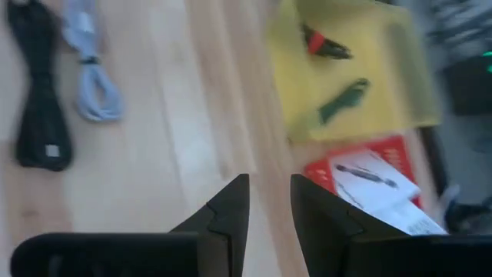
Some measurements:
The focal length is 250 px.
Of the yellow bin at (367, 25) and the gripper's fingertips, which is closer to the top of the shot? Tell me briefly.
The yellow bin at (367, 25) is nearer the top of the shot than the gripper's fingertips.
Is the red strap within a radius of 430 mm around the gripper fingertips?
Yes.
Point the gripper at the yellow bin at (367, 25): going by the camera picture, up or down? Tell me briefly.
Up, in its own frame.
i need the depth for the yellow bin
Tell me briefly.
419 mm or so.
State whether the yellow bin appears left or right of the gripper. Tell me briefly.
Going by the photo, right.
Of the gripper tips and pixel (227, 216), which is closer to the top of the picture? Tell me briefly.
The gripper tips are nearer the top of the picture than pixel (227, 216).
